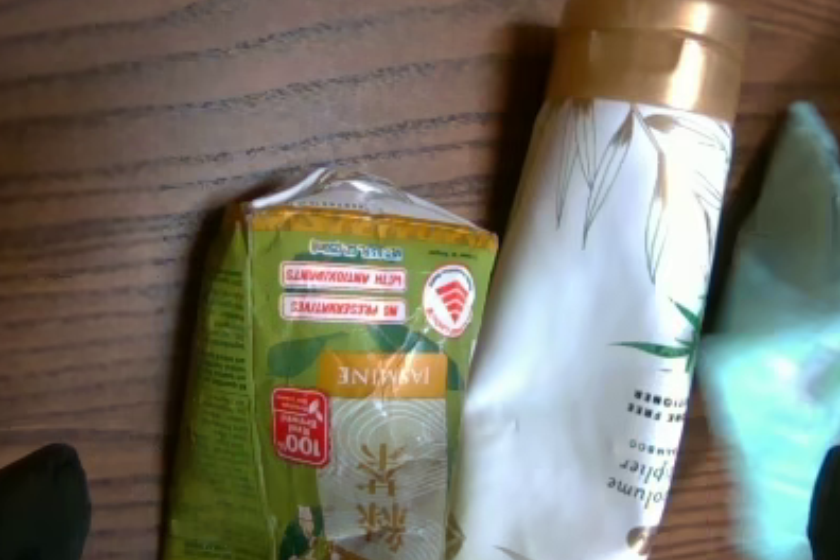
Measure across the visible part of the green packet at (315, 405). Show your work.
True span: about 5.6 cm
Endpoints: (189, 385), (457, 429)
Apparent span = sqrt((457 - 189)^2 + (429 - 385)^2) = 272 px
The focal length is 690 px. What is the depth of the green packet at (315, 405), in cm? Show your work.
Distance from the camera = focal length * true span / apparent span = 690 * 5.6 / 272 = 14.2 cm
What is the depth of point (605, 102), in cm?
16.3
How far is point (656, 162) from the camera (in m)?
0.158
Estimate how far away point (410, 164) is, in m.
0.184
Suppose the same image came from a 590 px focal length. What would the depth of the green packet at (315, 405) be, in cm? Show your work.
Distance from the camera = focal length * true span / apparent span = 590 * 5.6 / 272 = 12.1 cm
